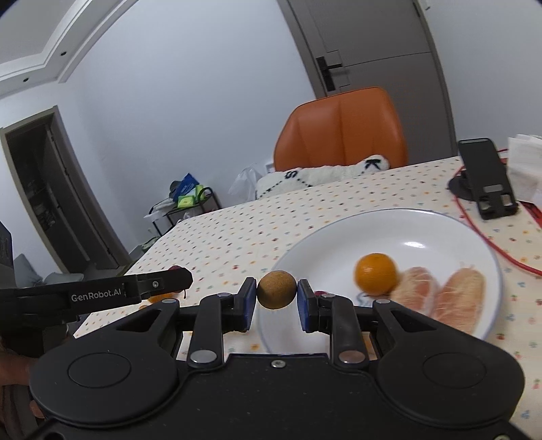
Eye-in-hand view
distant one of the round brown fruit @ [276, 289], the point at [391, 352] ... round brown fruit @ [276, 289]
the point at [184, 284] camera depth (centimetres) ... 17.0
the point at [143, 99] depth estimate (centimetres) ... 171.4
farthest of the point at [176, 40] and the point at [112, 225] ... point at [112, 225]
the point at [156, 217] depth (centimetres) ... 197.6
